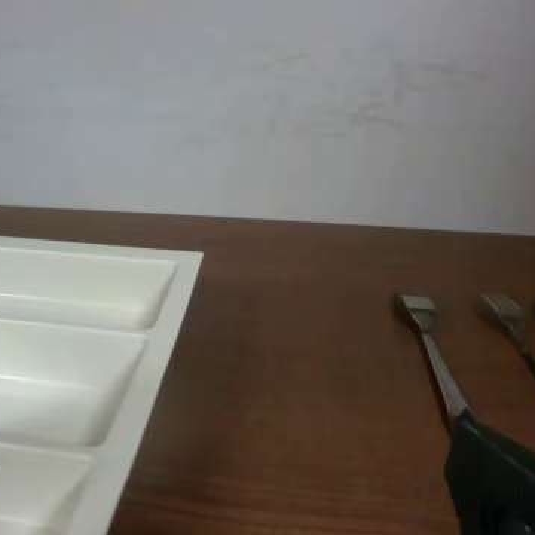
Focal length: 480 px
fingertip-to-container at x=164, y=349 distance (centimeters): 22
